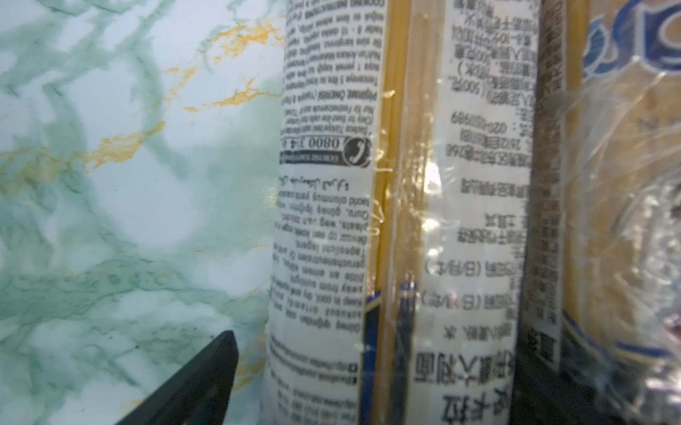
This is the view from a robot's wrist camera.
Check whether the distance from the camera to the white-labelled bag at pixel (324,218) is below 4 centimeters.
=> Nope.
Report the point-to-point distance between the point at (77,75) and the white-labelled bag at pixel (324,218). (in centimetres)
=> 13.1
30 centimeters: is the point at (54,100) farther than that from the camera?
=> Nope.
